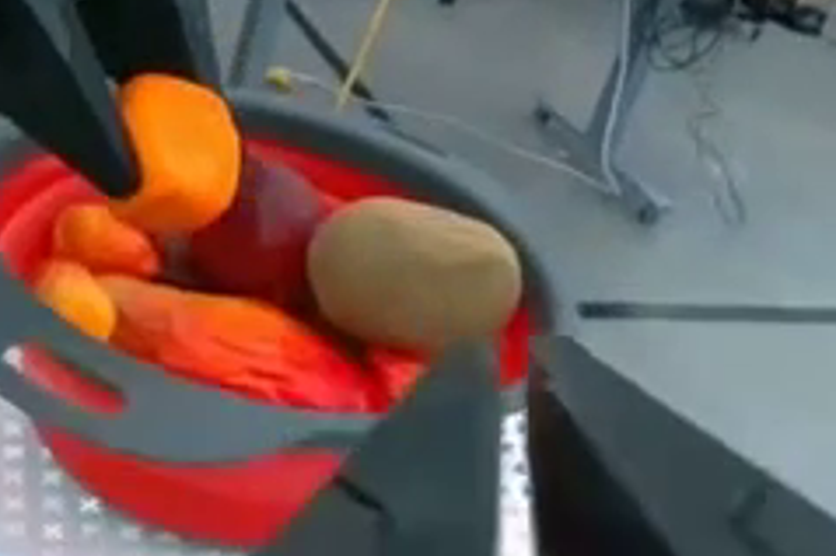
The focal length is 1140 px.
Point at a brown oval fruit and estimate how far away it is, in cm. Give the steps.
Location: (414, 271)
Opposite edges: (307, 254), (519, 299)
Span in the image = √((519 - 307)² + (299 - 254)²) = 217 px
Physical span ≈ 7.0 cm
Distance = focal length · physical span / span in the image = 1140 · 7.0 / 217 = 36.8 cm
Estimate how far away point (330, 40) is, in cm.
393.8
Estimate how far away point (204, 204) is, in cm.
31.0
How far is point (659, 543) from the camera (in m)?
0.066
